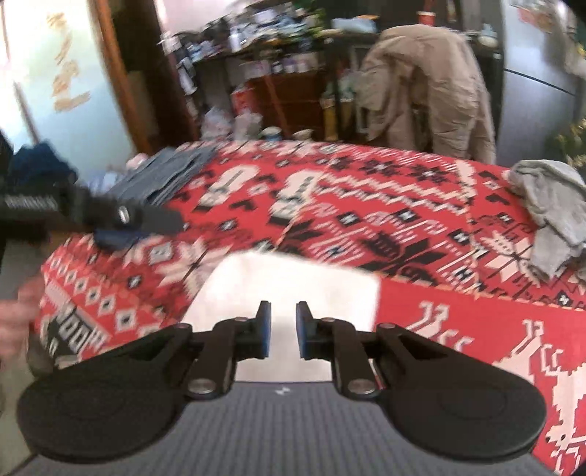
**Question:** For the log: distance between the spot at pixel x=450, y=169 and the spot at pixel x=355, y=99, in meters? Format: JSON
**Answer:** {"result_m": 1.506}

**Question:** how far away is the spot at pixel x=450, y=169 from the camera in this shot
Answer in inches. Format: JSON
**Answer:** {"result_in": 14.9}

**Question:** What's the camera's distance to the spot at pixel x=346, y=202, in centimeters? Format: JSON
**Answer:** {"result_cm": 35.6}

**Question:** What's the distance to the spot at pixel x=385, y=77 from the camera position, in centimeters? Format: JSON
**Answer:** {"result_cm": 85.5}

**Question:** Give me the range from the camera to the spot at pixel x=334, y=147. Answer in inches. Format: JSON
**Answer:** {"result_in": 19.4}

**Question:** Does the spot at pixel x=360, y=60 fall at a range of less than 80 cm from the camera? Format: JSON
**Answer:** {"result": false}

